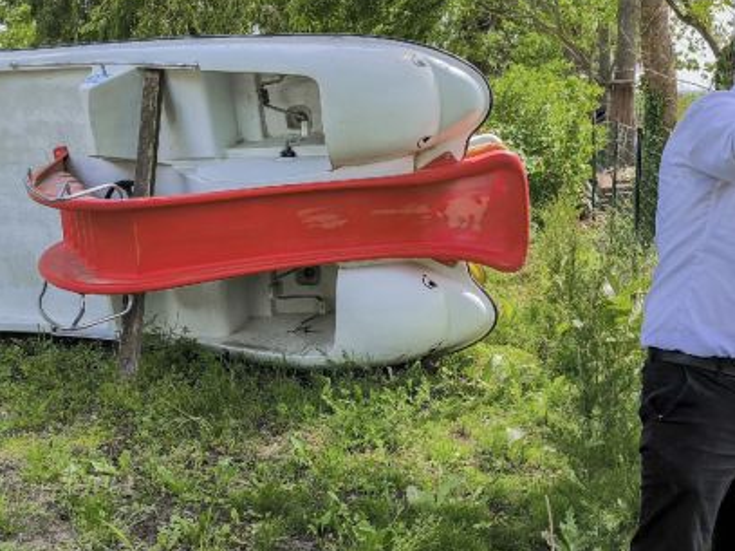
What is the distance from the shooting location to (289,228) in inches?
228

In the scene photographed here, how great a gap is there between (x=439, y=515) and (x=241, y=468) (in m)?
1.18

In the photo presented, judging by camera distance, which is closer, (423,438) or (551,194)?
(423,438)

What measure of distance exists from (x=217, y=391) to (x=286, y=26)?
51.6 ft

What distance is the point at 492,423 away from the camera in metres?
5.26

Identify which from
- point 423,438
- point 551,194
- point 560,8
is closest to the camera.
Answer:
point 423,438

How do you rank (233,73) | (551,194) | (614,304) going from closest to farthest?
1. (614,304)
2. (233,73)
3. (551,194)

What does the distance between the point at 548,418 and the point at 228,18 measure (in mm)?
19646

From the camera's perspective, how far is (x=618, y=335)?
4214 millimetres

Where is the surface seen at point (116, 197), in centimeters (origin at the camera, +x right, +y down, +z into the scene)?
(-150, -47, 609)

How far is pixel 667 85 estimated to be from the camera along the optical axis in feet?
46.3

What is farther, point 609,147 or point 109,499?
point 609,147

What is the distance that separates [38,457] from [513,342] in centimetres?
327

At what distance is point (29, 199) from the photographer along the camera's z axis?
6.88m

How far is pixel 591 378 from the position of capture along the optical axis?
4210 mm

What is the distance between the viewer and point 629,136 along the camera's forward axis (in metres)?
13.6

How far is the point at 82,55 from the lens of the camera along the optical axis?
6.34 metres

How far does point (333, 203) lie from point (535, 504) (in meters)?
2.28

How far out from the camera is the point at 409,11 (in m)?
15.7

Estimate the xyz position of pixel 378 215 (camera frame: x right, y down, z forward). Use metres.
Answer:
(0.07, -0.34, 5.68)

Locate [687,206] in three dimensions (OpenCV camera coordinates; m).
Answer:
(0.72, -0.16, 2.15)

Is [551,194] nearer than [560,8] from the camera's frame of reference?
Yes

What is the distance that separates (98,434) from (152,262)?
3.59 feet
